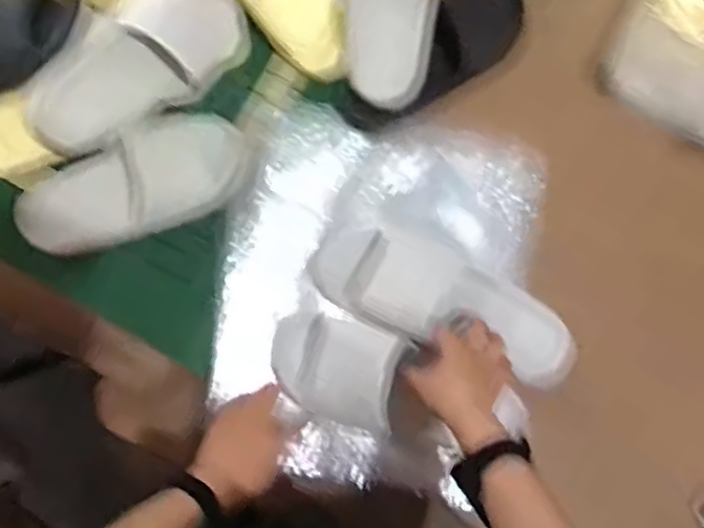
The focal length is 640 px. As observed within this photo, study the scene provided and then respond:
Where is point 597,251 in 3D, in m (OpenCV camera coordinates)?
(0.339, -0.017, 0.917)

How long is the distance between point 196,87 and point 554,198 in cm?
56.3

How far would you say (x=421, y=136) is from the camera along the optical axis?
76.1 cm

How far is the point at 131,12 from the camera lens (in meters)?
0.688

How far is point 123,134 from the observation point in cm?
69.4

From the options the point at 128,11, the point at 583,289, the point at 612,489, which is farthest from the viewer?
the point at 583,289

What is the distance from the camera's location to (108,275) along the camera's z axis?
765 millimetres

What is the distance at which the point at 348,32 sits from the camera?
738 millimetres

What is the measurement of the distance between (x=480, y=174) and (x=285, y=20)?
0.936 ft

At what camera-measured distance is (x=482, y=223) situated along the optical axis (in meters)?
0.743

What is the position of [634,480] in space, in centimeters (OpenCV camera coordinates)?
(31.5, 24.3, 74.0)

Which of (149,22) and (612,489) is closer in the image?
(149,22)

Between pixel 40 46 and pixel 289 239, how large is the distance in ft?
1.063

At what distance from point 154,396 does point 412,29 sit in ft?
1.687

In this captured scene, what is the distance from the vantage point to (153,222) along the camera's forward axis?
0.716 metres

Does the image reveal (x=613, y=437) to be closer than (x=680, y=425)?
No

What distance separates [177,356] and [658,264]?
609 millimetres

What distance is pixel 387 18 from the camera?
72.1cm

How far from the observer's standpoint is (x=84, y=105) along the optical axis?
2.183 feet

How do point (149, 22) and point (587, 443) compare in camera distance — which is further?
point (587, 443)

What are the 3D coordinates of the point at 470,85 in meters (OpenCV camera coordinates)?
(0.139, -0.211, 0.774)

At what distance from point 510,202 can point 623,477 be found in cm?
34.2

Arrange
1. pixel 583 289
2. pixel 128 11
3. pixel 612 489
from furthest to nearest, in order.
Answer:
pixel 583 289, pixel 612 489, pixel 128 11
